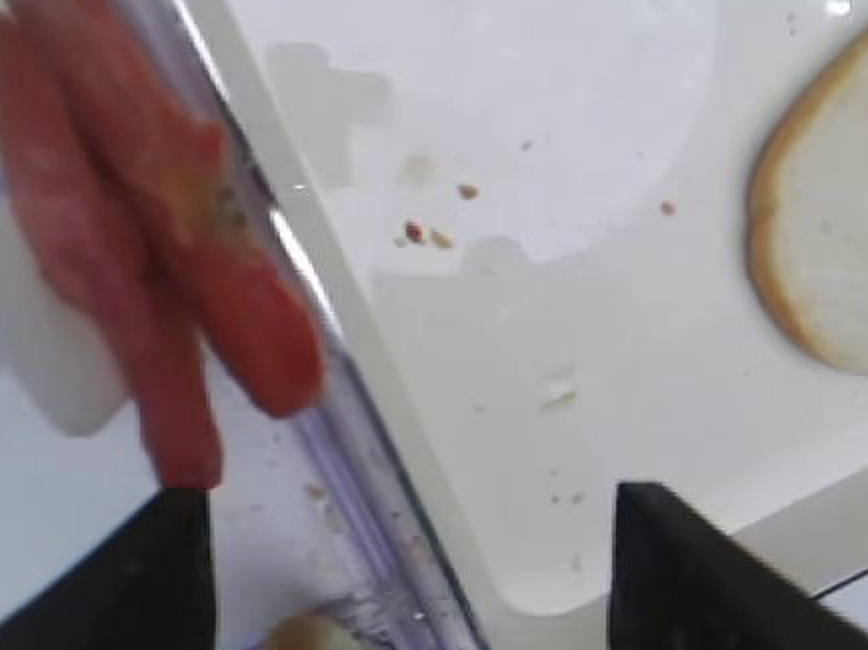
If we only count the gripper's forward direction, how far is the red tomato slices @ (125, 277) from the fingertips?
Around 53 mm forward.
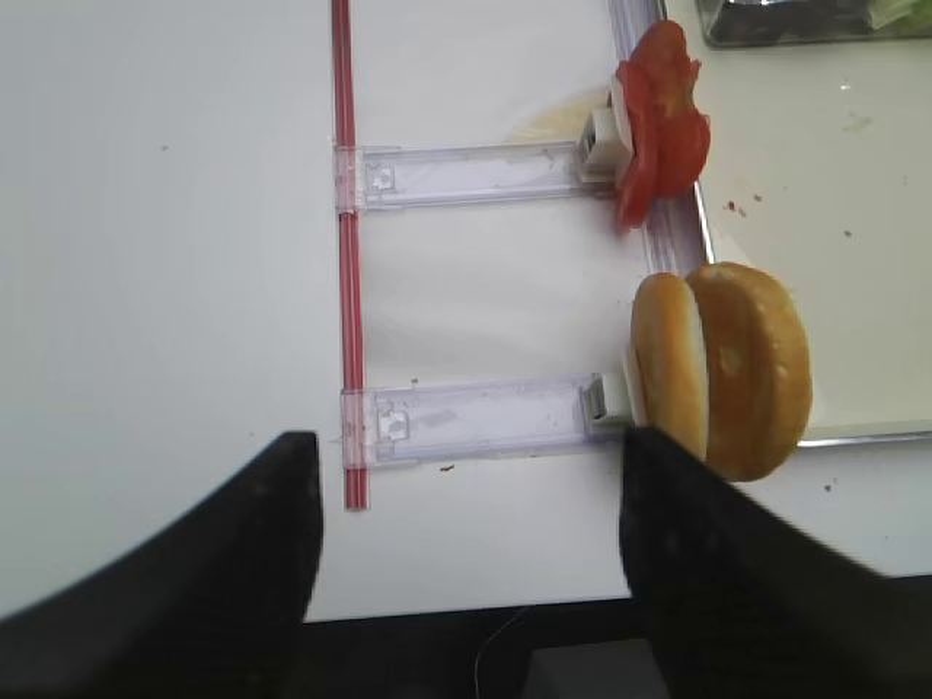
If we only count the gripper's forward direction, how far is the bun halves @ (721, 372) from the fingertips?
Around 171 mm forward.
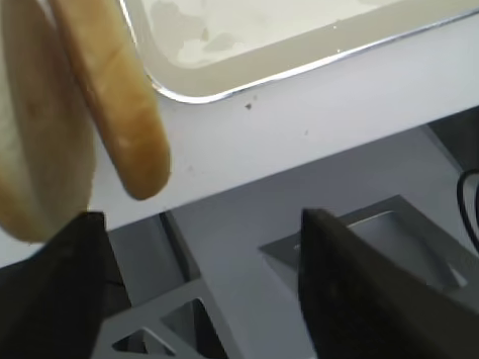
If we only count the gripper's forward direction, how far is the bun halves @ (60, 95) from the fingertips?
Around 75 mm forward.
